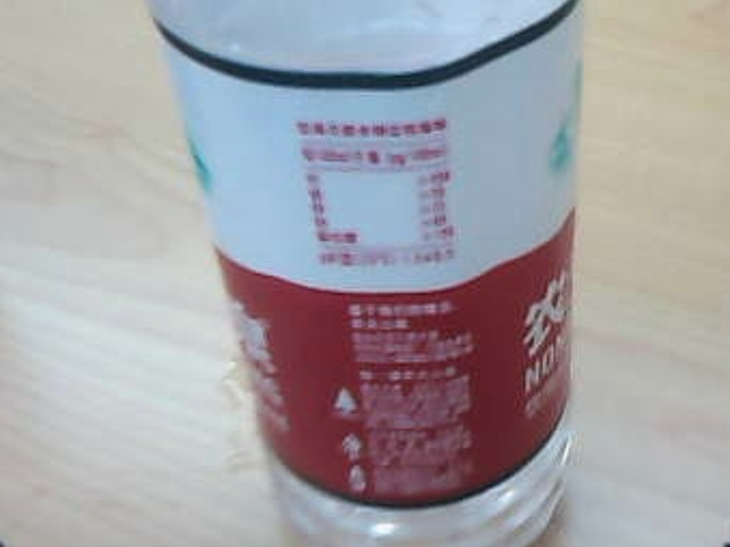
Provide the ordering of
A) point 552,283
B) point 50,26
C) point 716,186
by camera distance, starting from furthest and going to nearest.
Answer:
1. point 50,26
2. point 716,186
3. point 552,283

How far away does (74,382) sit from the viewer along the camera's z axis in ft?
0.853

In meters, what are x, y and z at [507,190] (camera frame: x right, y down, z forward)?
(0.019, -0.011, 0.131)

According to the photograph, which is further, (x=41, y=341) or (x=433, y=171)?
(x=41, y=341)

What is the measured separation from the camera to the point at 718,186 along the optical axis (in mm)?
288

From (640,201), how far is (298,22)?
0.198 meters

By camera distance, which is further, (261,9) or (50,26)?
(50,26)

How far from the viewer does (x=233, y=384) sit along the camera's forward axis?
0.831ft

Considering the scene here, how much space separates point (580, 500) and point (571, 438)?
1.7 centimetres

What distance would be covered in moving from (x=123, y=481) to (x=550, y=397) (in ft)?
0.360

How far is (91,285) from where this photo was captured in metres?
0.286

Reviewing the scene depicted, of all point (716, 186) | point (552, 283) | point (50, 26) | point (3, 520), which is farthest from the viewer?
point (50, 26)

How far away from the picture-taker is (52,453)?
0.244 meters

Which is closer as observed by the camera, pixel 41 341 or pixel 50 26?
pixel 41 341

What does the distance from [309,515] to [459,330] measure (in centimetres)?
6.4

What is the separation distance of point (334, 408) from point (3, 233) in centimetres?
18.4

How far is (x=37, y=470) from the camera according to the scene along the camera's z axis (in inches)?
9.49

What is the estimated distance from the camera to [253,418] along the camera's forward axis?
244 mm

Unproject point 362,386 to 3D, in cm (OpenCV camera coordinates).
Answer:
(0.0, 1.7, 15.5)

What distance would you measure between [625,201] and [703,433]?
8.6 centimetres

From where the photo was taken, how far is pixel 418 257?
135mm

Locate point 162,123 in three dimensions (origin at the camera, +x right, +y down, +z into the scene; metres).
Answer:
(-0.070, -0.052, 0.343)

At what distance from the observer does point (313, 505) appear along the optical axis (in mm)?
187
